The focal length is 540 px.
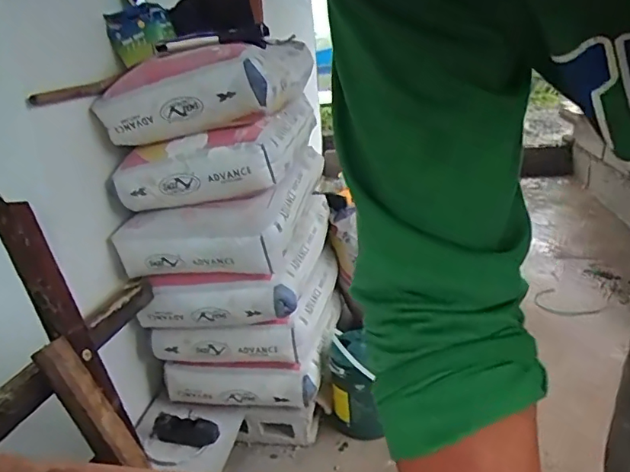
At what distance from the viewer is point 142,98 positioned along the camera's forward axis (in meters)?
1.00

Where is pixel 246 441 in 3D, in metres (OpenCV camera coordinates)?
(-0.169, 0.507, 1.323)

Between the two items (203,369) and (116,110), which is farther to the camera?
(203,369)

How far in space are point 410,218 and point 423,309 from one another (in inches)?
1.92

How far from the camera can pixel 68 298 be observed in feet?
3.05

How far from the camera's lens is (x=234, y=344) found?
1.23 m

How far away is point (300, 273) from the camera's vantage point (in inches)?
49.21

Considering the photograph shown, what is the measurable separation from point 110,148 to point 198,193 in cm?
21.5

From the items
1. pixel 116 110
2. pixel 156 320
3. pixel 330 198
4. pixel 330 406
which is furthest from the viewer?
pixel 330 198

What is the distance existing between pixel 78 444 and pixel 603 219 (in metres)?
0.92

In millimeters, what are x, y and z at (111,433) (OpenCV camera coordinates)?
(-330, 321, 869)

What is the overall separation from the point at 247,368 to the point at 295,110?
25.32 inches

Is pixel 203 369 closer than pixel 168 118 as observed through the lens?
No

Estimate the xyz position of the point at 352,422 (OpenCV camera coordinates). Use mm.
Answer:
(94, 469, 1349)

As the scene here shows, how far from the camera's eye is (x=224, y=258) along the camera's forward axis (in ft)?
3.61

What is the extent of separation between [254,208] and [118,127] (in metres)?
0.31

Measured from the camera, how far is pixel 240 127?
1.08 m

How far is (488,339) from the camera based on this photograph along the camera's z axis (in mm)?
284

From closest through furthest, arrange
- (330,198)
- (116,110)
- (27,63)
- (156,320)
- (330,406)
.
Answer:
1. (27,63)
2. (116,110)
3. (156,320)
4. (330,406)
5. (330,198)

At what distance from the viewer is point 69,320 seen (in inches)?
35.38

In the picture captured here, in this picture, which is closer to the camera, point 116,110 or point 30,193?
point 30,193

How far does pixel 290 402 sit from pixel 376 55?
1.15m

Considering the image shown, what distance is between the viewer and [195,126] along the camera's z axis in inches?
41.93
